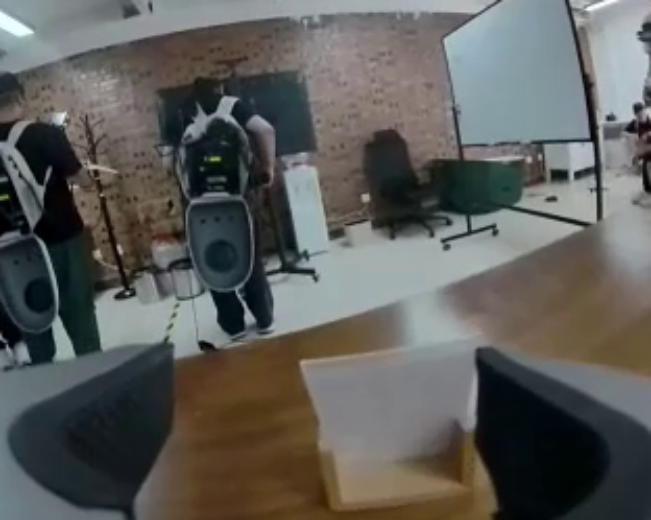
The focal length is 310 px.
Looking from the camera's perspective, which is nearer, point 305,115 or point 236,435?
point 236,435

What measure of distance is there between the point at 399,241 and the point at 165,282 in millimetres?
2153

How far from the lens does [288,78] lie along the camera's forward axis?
2.280 metres

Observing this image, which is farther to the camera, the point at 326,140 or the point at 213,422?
the point at 326,140

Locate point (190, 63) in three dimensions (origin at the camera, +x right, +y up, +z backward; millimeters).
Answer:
(-1386, 1933, -2633)

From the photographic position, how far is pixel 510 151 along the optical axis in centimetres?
372.7

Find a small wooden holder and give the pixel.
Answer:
(393,475)

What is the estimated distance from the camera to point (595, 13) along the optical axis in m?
3.042

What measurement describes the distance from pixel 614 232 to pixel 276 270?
91.84 inches

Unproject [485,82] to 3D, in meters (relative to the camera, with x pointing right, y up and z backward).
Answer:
(1.091, 1.149, -1.759)

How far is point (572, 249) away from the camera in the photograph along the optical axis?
0.507m

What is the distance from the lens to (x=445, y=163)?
3.070 metres

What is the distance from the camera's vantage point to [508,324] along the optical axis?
1.242 ft

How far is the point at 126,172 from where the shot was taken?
2.784 meters

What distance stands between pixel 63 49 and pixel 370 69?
340.7 centimetres

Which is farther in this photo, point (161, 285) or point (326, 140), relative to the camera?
point (326, 140)

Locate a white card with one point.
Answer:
(389, 402)

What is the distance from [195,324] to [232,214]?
1.014m

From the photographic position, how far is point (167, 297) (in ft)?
8.721
